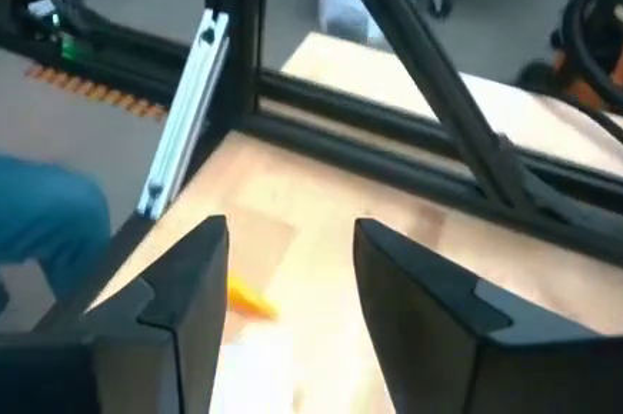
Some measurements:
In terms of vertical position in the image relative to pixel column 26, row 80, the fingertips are further down.
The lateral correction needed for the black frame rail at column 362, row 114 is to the right.
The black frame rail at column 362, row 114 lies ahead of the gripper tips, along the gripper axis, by 11.1 inches.
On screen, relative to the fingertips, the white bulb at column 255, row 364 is lower.
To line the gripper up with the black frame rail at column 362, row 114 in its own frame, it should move 3.3 inches right and 1.8 inches down.
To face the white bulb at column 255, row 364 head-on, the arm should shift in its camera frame down.
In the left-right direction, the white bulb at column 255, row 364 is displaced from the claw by 0.3 inches left.
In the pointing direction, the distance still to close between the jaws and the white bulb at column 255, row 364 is 3.6 inches.
